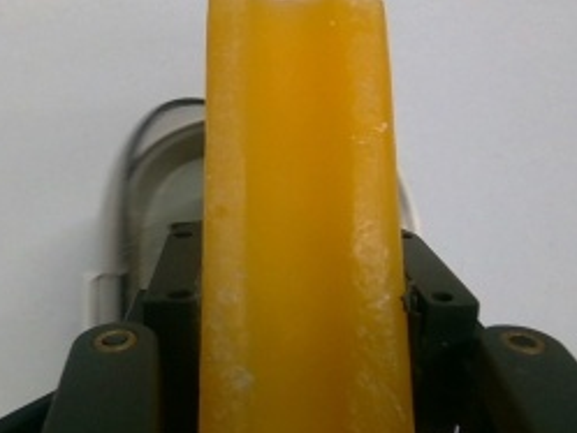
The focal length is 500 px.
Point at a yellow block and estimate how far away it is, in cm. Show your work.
Location: (307, 422)
Edge pixels: (205, 275), (402, 275)
Size in pixels = 402 − 205 = 197 px
True size ≈ 3.2 cm
Depth = focal length × true size / size in pixels = 500 × 3.2 / 197 = 8.1 cm
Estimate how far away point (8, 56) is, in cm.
18.4
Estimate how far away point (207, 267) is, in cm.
8.2
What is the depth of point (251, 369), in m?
0.077
